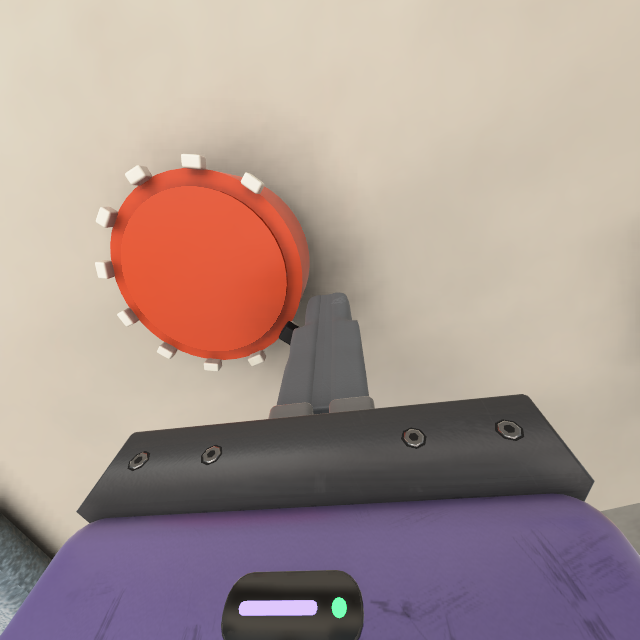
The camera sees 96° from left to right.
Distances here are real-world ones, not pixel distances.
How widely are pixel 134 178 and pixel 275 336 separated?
0.296ft

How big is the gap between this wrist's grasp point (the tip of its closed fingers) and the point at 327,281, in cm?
3.6

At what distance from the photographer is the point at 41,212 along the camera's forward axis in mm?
175

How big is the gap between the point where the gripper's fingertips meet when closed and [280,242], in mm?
47

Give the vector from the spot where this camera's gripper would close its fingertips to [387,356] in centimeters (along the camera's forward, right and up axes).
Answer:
(4.6, 4.1, -2.7)

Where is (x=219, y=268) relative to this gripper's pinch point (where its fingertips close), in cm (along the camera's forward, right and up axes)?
(-2.1, -5.2, 2.2)

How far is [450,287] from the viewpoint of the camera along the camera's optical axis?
0.179m

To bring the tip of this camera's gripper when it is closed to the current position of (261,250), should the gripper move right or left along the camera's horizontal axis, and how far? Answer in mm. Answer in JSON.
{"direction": "left", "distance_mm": 32}

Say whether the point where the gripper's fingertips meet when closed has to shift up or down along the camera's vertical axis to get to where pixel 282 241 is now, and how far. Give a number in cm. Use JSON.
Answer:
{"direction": "up", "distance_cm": 3.4}

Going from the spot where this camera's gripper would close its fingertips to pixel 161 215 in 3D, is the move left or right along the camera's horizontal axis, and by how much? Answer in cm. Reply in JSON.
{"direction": "left", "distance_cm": 7.5}

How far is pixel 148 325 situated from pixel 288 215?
9.2 cm

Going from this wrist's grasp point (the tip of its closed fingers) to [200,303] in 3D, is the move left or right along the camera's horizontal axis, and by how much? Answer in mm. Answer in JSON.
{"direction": "left", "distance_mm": 64}

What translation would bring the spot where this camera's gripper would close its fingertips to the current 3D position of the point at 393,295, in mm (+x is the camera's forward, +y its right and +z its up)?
(29, 40, 14)

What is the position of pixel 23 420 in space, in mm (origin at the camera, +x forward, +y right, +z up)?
(244, -250, -85)

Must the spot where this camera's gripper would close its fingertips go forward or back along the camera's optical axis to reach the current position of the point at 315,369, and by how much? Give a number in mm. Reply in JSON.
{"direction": "back", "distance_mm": 56}

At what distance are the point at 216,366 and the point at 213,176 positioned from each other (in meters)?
0.090

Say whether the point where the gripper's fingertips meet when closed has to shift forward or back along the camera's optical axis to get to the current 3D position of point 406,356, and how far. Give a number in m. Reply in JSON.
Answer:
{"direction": "forward", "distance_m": 0.046}

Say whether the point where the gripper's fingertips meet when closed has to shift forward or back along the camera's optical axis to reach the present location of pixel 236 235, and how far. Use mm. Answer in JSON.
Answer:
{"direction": "back", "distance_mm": 27}

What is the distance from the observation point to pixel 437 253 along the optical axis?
0.171 meters

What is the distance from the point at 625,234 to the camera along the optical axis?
0.161 m
